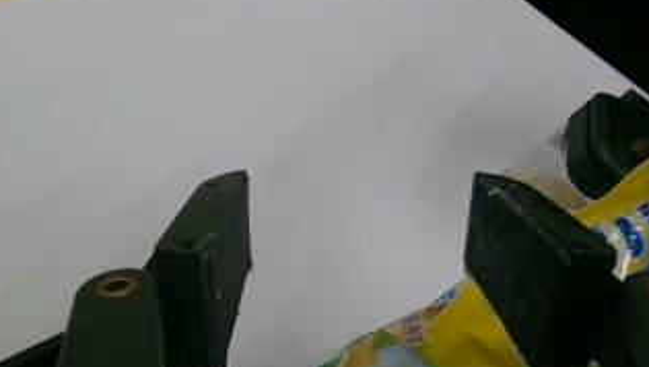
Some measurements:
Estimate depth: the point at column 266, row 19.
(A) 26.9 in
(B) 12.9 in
(B) 12.9 in

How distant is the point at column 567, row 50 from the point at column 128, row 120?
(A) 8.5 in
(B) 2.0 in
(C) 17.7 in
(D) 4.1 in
(C) 17.7 in

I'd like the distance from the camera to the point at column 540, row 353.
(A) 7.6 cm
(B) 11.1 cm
(A) 7.6 cm

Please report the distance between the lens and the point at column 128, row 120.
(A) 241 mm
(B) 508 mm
(A) 241 mm

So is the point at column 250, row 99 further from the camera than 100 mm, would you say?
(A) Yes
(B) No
(A) Yes

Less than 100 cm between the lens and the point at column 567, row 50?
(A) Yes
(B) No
(A) Yes

